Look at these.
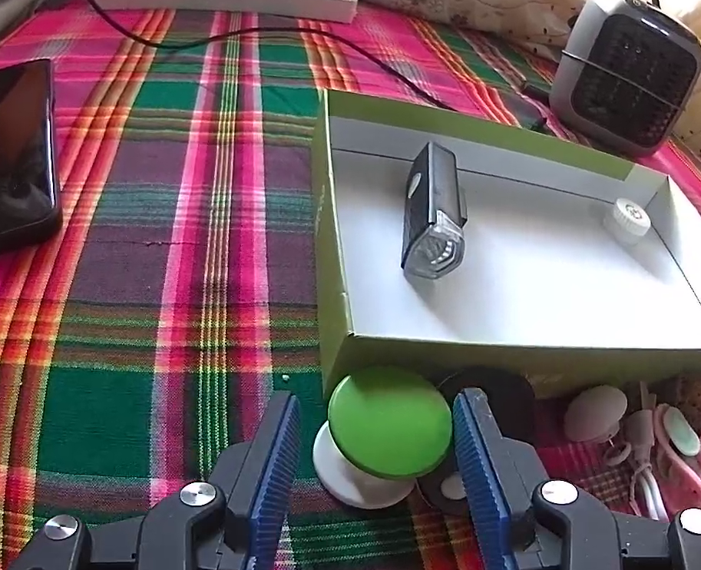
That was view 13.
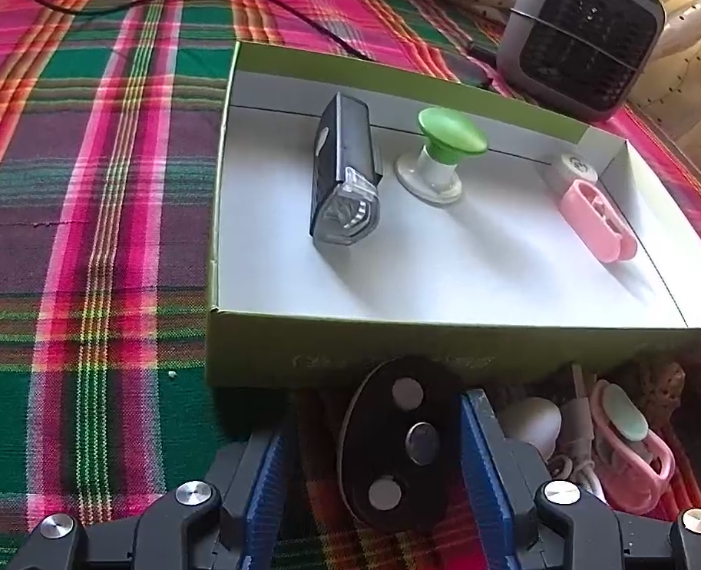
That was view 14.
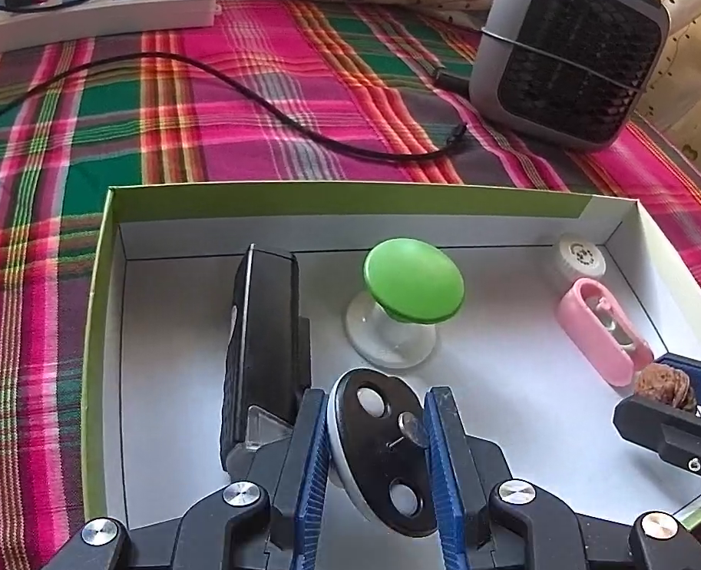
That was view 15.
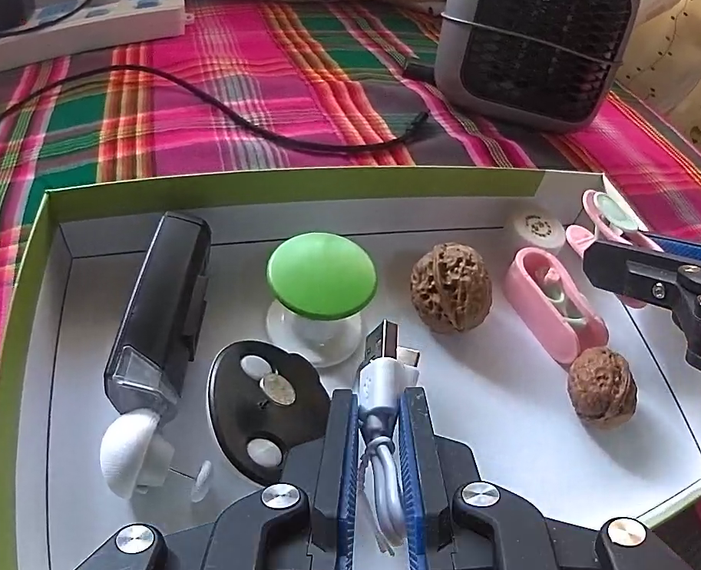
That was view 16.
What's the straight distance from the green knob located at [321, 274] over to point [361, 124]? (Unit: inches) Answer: 5.8
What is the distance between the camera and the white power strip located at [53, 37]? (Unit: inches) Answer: 10.6
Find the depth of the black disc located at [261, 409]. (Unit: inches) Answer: 4.8
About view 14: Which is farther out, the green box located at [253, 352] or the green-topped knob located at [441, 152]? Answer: green-topped knob
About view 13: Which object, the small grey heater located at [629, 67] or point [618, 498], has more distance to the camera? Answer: small grey heater located at [629, 67]
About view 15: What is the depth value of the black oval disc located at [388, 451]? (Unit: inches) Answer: 4.2
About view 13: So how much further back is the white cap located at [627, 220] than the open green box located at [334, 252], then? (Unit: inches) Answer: 3.7
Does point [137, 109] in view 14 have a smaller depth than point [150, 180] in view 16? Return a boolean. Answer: false
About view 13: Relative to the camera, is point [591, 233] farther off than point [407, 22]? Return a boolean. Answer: false
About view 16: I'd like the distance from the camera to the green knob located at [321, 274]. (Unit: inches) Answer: 5.5
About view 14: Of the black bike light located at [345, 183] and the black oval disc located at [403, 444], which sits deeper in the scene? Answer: black bike light
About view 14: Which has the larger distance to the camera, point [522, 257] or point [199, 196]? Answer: point [522, 257]
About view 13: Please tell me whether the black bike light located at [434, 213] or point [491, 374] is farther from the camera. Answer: black bike light located at [434, 213]
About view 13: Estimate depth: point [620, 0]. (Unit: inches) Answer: 10.8
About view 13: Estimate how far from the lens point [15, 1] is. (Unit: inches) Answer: 13.5
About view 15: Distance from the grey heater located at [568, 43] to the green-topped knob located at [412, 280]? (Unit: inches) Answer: 8.1
